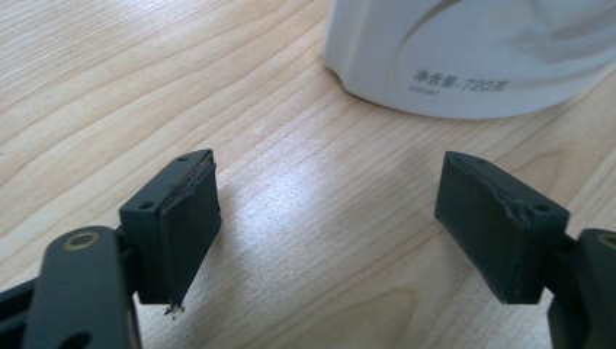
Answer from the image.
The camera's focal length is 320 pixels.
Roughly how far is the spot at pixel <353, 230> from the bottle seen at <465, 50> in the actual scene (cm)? 6.4
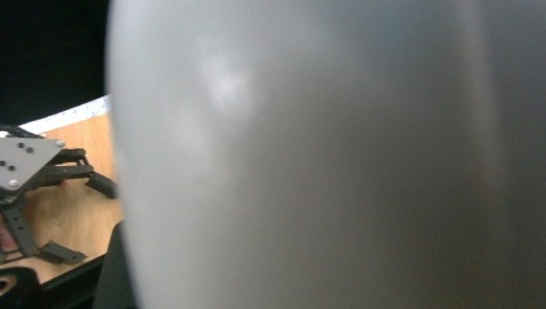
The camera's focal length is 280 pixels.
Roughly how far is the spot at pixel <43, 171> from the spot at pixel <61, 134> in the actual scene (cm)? 18.6
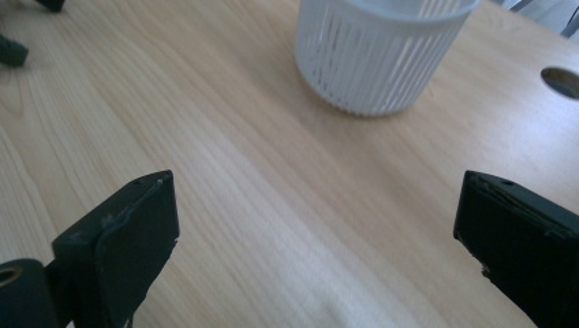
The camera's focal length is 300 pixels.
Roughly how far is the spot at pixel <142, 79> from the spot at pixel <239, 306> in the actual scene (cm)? 19.8
